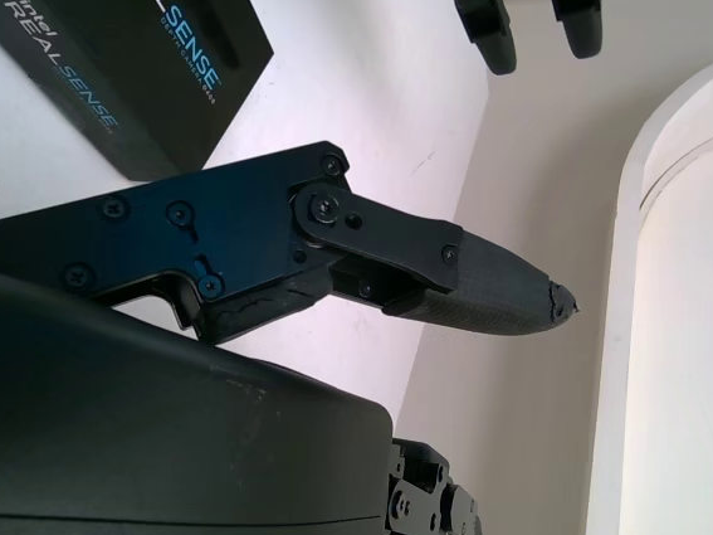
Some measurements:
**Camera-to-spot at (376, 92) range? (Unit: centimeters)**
53.3

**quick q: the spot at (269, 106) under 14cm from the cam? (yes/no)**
no

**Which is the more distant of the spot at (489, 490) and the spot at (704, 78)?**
spot at (704, 78)

